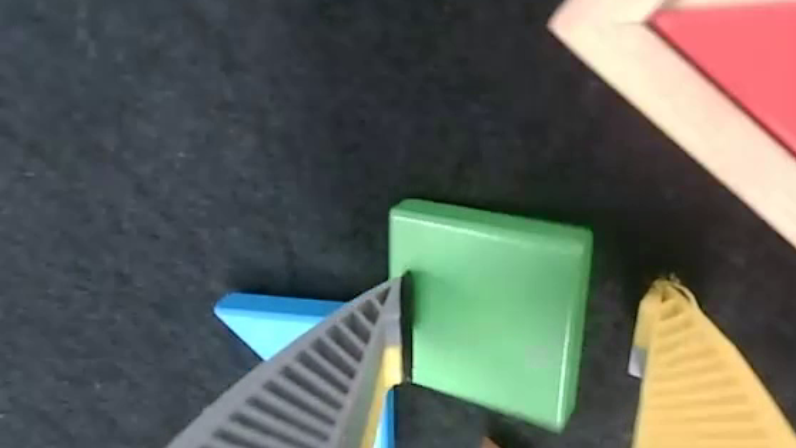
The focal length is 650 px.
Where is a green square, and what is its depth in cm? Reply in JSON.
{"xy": [499, 280], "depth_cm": 10.9}
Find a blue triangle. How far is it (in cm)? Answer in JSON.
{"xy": [267, 323], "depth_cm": 11.6}
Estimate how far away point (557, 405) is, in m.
0.114
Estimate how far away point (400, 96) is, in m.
0.103
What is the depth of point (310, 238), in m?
0.113
